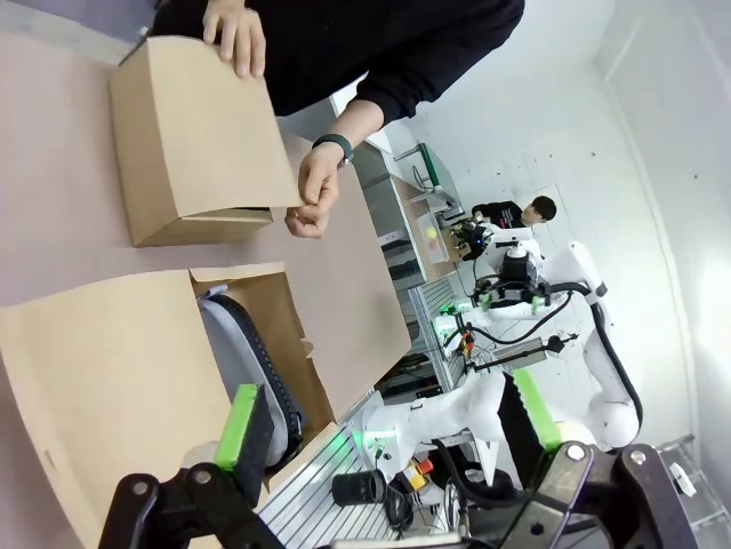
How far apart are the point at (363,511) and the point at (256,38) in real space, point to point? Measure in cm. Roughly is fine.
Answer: 104 centimetres.
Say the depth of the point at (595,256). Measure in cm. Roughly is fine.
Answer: 295 centimetres.
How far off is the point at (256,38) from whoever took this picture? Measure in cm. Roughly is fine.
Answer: 54 centimetres.
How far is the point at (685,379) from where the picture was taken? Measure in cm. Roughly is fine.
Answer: 265 centimetres.
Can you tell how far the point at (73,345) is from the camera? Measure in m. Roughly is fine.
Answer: 0.26 metres.
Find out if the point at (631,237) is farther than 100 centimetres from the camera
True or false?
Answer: True.
